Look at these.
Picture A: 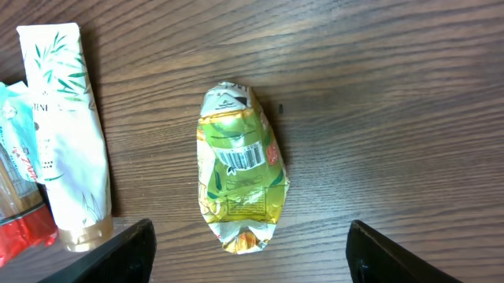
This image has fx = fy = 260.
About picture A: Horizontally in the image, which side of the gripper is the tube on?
left
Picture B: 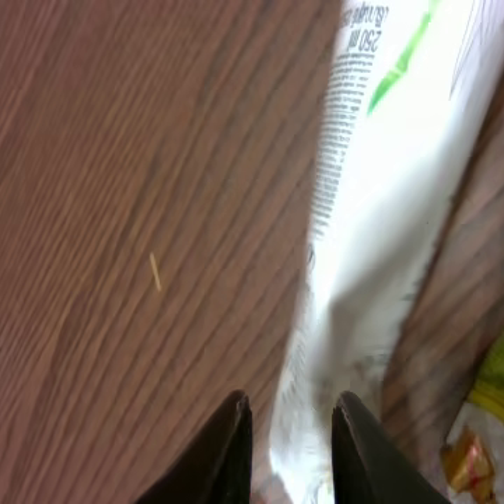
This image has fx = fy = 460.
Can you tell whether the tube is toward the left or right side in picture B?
right
